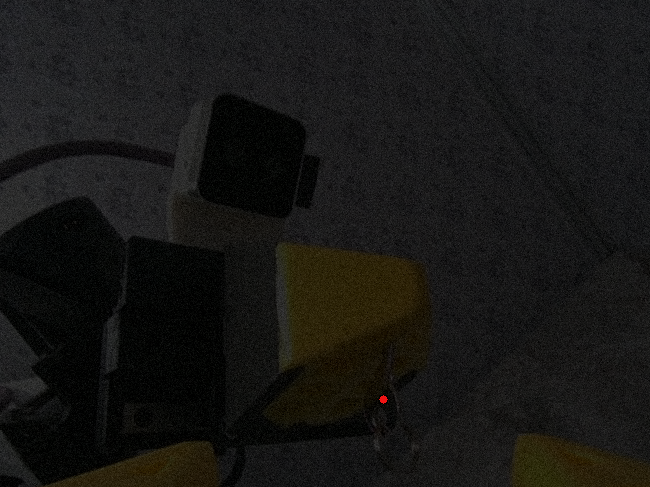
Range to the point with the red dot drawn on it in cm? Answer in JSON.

{"value_cm": 13.2}

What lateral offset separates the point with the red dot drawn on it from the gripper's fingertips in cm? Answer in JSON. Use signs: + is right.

{"right_cm": 0.6}

